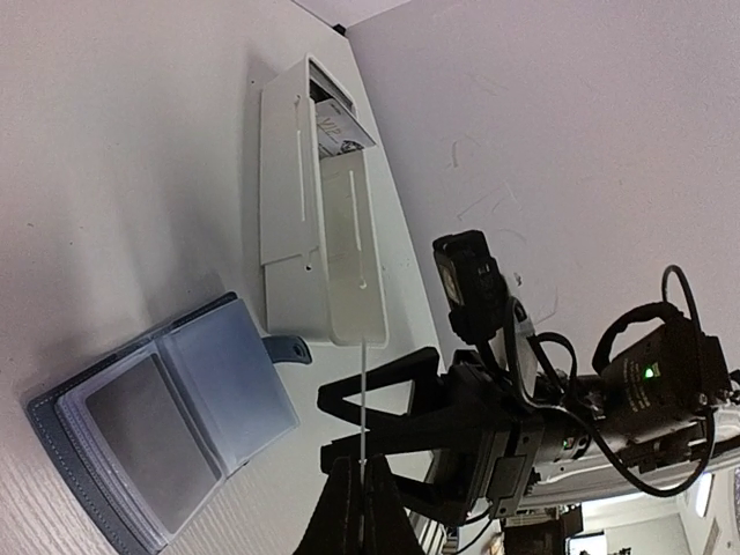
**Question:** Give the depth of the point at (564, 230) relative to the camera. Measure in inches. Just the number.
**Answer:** 23.9

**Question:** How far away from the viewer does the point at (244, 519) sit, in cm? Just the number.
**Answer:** 22.0

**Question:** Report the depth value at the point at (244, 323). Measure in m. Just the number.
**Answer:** 0.238

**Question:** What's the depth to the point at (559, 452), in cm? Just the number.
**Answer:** 19.0

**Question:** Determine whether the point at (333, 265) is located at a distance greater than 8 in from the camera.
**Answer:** yes

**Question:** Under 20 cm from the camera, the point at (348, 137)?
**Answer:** no

